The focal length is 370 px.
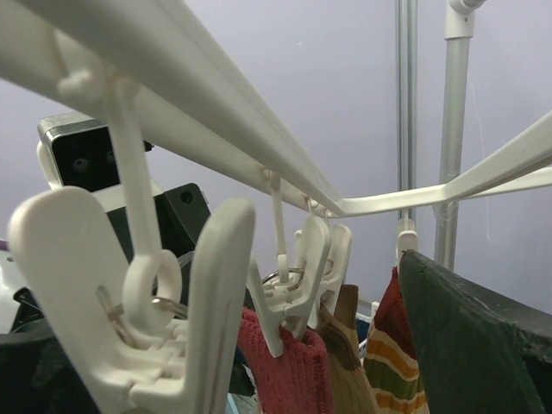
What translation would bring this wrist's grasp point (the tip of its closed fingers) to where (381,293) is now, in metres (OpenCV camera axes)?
(0.240, 0.185, 0.714)

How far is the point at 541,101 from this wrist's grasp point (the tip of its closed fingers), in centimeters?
49.9

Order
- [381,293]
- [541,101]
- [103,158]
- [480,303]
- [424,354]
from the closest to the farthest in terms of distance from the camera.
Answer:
[480,303], [424,354], [103,158], [541,101], [381,293]

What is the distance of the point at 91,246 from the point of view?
7.5 cm

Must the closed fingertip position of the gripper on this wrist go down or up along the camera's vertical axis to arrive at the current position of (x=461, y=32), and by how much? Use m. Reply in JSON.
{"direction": "up", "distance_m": 0.183}

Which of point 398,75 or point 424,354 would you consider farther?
point 398,75

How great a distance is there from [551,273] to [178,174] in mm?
623

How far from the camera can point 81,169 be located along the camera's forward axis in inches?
8.28

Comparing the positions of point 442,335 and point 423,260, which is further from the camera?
point 423,260

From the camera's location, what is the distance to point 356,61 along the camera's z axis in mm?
720

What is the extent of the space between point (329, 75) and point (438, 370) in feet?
2.259

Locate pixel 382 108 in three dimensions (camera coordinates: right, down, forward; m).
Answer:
(0.219, -0.202, 0.752)

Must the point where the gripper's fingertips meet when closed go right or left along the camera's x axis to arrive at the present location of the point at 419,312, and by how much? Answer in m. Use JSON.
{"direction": "right", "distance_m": 0.037}

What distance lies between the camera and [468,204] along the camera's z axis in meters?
0.622

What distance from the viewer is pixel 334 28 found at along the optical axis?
69.8 centimetres

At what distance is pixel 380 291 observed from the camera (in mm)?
862

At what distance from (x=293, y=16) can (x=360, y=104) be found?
0.681 feet

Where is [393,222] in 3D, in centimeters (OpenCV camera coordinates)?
(26.6, 3.4, 82.4)

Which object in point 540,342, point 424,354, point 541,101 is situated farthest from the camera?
point 541,101

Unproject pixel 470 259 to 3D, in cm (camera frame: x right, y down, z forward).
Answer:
(34.6, 9.3, 63.6)

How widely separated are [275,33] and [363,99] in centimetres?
21.2

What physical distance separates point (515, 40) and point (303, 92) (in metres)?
0.360

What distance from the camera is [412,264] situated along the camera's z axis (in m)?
0.128

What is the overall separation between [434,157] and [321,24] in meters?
0.332

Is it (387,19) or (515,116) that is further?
(387,19)

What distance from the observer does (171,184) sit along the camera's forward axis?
715 mm

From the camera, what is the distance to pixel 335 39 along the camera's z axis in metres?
0.704
